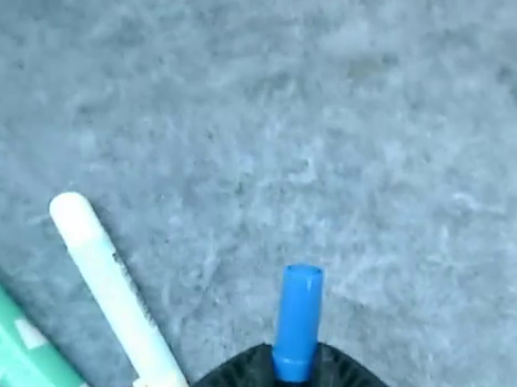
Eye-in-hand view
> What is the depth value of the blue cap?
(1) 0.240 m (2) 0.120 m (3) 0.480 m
(2) 0.120 m
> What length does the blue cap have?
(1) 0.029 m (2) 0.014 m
(1) 0.029 m
